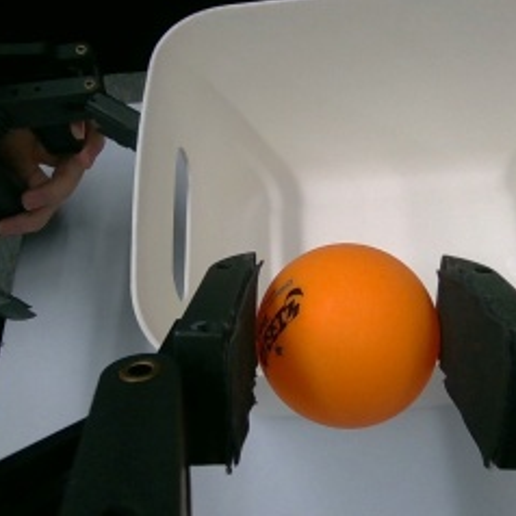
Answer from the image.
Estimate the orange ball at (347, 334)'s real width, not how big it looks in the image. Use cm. 3.5 cm
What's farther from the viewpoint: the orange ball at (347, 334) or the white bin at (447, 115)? the white bin
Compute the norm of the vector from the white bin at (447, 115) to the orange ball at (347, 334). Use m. 0.262 m
